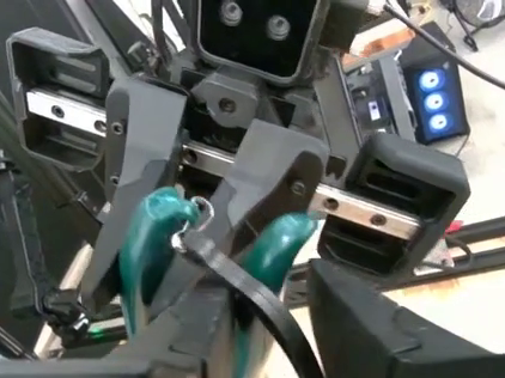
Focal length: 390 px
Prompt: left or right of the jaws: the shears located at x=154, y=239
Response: I'm going with left.

